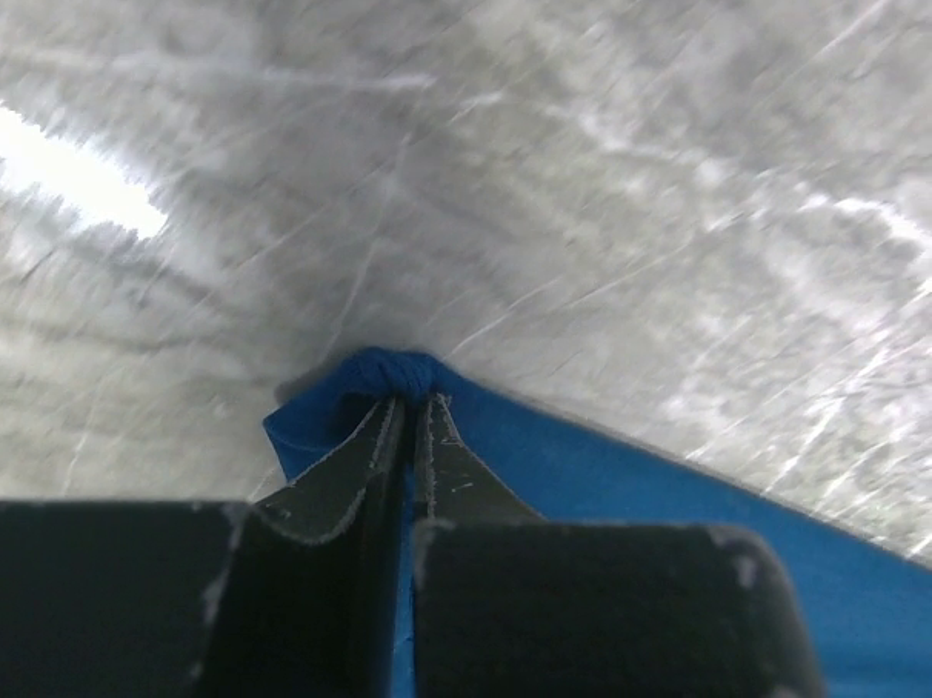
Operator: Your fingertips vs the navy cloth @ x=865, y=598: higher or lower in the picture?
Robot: higher
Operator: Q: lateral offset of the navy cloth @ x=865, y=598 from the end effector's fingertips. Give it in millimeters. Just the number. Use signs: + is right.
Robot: 201
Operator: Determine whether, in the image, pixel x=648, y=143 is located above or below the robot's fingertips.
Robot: above
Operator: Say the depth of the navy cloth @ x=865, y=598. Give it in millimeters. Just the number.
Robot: 272
